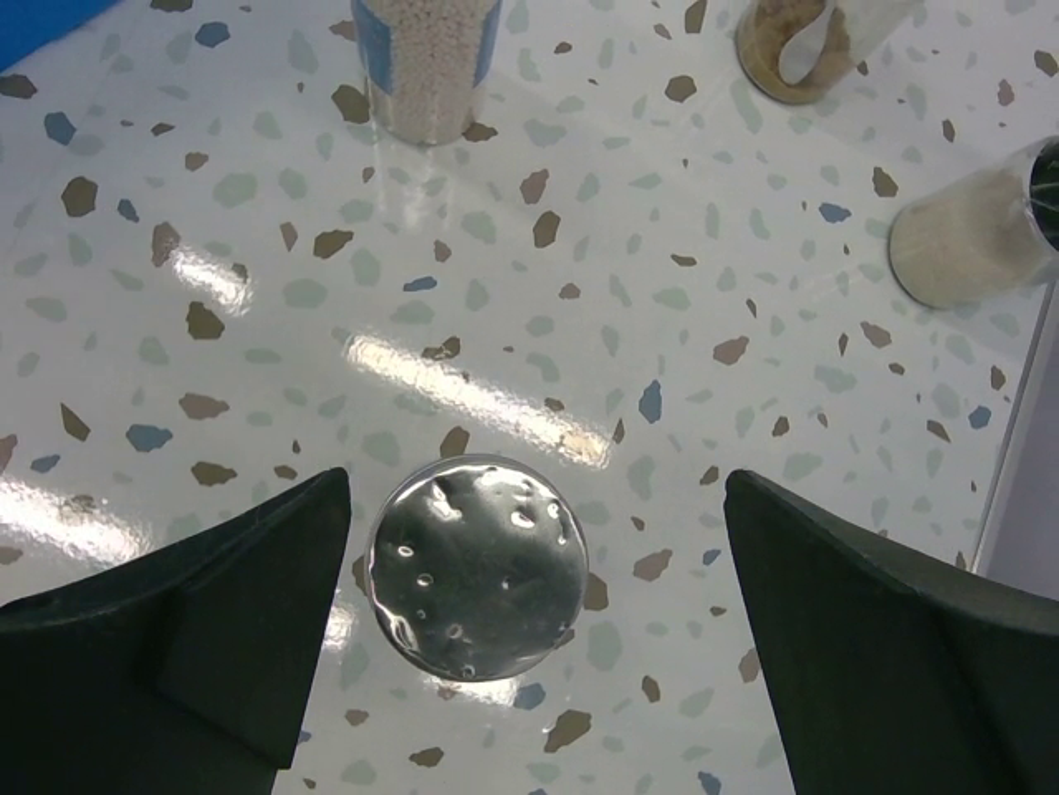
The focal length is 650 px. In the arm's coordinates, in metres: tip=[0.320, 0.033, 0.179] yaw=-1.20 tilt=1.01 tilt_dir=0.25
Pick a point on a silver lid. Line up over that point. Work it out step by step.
Silver lid: at (477, 567)
Spot straight below the gripper: (523, 486)
Gap right in the picture ≈ -0.011 m
Gap up in the picture ≈ -0.020 m
Picture right, in the arm's axes = (cos(yaw), sin(yaw)) = (cos(-1.20), sin(-1.20)) = (0.362, -0.932)
Picture up, in the arm's axes = (-sin(yaw), cos(yaw)) = (0.932, 0.362)
Move = gap right * picture right + gap up * picture up = -0.011 * (0.362, -0.932) + (-0.020) * (0.932, 0.362) = (-0.023, 0.003) m
Target = tip + move = (0.320, 0.033) + (-0.023, 0.003) = (0.297, 0.036) m
Length of the move = sqrt((-0.023)^2 + 0.003^2) = 0.023 m
Lined up before the move (within 0.02 m)? 0.023 >= 0.02, so no
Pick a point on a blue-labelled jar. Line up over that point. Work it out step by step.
Blue-labelled jar: at (427, 58)
Spot straight below the gripper: (523, 486)
Gap right in the picture ≈ -0.027 m
Gap up in the picture ≈ 0.165 m
Picture right, in the arm's axes = (cos(yaw), sin(yaw)) = (cos(-1.20), sin(-1.20)) = (0.362, -0.932)
Picture up, in the arm's axes = (-sin(yaw), cos(yaw)) = (0.932, 0.362)
Move = gap right * picture right + gap up * picture up = -0.027 * (0.362, -0.932) + 0.165 * (0.932, 0.362) = (0.144, 0.085) m
Target = tip + move = (0.320, 0.033) + (0.144, 0.085) = (0.464, 0.118) m
Length of the move = sqrt(0.144^2 + 0.085^2) = 0.167 m
Lined up before the move (within 0.02 m)? 0.167 >= 0.02, so no
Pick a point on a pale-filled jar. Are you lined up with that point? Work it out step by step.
Pale-filled jar: at (977, 232)
Spot straight below the gripper: (523, 486)
Gap right in the picture ≈ 0.237 m
Gap up in the picture ≈ 0.122 m
Picture right, in the arm's axes = (cos(yaw), sin(yaw)) = (cos(-1.20), sin(-1.20)) = (0.362, -0.932)
Picture up, in the arm's axes = (-sin(yaw), cos(yaw)) = (0.932, 0.362)
Move = gap right * picture right + gap up * picture up = 0.237 * (0.362, -0.932) + 0.122 * (0.932, 0.362) = (0.199, -0.177) m
Target = tip + move = (0.320, 0.033) + (0.199, -0.177) = (0.519, -0.144) m
Length of the move = sqrt(0.199^2 + (-0.177)^2) = 0.266 m
Lined up (within 0.02 m)? 0.266 >= 0.02, so no
